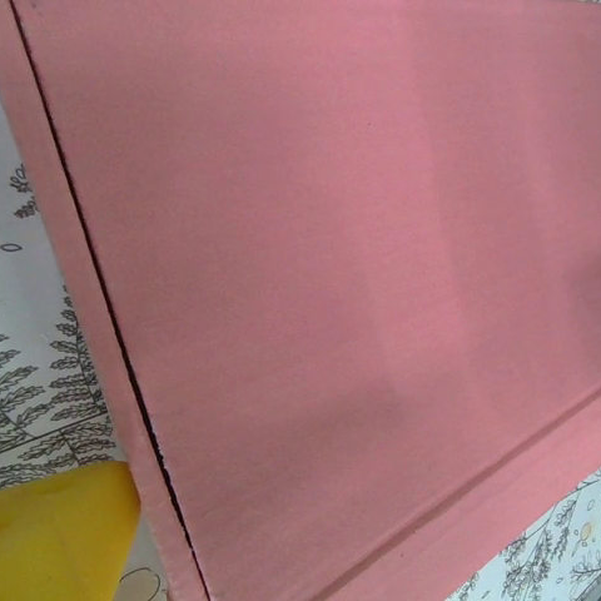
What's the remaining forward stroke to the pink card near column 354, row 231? 0.037 m
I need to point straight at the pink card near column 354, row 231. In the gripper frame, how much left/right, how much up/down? left by 0.006 m, up by 0.038 m
